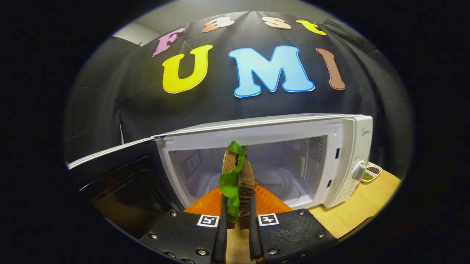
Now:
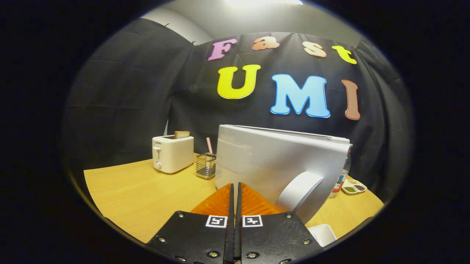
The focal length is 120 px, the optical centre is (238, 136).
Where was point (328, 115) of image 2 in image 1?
[312, 87]
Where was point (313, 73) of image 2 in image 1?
[281, 43]
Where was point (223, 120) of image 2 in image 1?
[177, 121]
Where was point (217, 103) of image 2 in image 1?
[166, 102]
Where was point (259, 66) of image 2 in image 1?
[210, 46]
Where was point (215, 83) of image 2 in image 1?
[160, 79]
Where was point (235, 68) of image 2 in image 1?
[182, 55]
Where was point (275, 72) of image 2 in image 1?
[232, 48]
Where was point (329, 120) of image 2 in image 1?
[315, 93]
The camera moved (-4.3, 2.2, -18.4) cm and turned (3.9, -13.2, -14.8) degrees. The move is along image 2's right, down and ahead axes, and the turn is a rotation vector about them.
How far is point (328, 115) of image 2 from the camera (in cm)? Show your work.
In image 1: (312, 87)
Lens distortion: too large to triangulate
Depth ≈ 51.4 cm
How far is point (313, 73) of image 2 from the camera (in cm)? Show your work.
In image 1: (281, 43)
Lens distortion: too large to triangulate
Depth ≈ 53.8 cm
